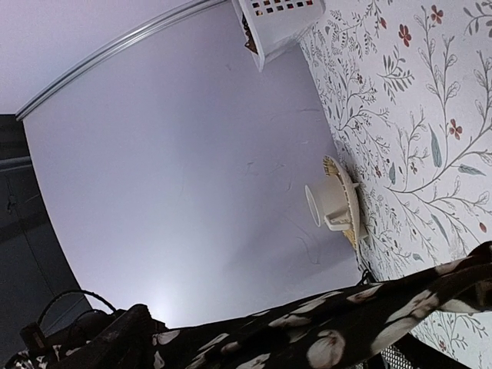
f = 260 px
To get the tool pointing straight at the white basket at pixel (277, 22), which way do I go and by how much?
=> 3.6cm to the right and 14.4cm up to line up with the white basket.
In the direction the gripper is pointing, how far off is the white basket?
=> The white basket: 26.2cm.
